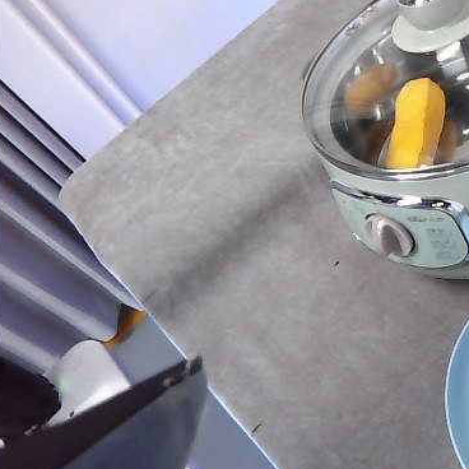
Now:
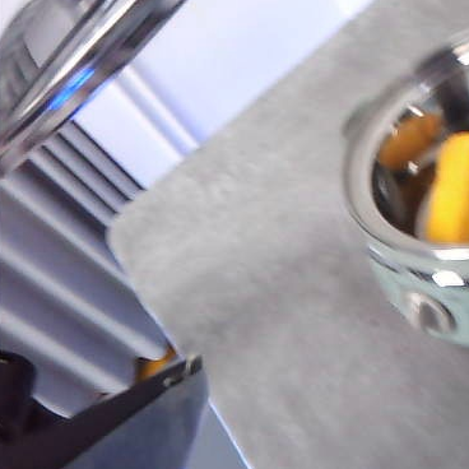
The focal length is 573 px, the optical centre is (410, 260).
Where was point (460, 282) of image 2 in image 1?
[419, 201]
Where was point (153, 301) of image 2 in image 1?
[110, 257]
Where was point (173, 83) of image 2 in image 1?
[116, 53]
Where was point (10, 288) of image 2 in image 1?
out of view
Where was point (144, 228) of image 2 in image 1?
[97, 188]
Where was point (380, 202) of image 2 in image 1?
[341, 137]
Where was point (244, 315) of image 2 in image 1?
[206, 263]
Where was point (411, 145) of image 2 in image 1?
[371, 90]
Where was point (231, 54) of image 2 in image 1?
[176, 23]
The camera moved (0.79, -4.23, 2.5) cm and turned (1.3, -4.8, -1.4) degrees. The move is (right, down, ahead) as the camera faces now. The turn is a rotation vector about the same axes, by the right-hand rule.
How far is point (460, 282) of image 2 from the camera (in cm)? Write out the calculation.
In image 1: (419, 201)
Lens distortion: small
Without the rotation = (419, 201) rotated by (-1.3, 4.8, 1.4) degrees = (468, 215)
Disparity in y = 215 - 282 = -67 px
Pixels from centre = 215 - 260 = -45 px
Depth = (focal length * move down - pixels from centre * move ahead) / disparity = (573 * (-4.23) - (-45) * 2.5) / (-67) = (-2423.79 - (-112.5)) / (-67) = -2311.29 / (-67) = 34.5 cm
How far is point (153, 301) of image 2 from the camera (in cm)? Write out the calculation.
In image 1: (110, 257)
Lens distortion: small
Without the rotation = (110, 257) rotated by (-1.3, 4.8, 1.4) degrees = (169, 263)
Disparity in y = 263 - 301 = -38 px
Pixels from centre = 263 - 260 = 3 px
Depth = (focal length * move down - pixels from centre * move ahead) / disparity = (573 * (-4.23) - 3 * 2.5) / (-38) = (-2423.79 - 7.5) / (-38) = -2431.29 / (-38) = 64.0 cm
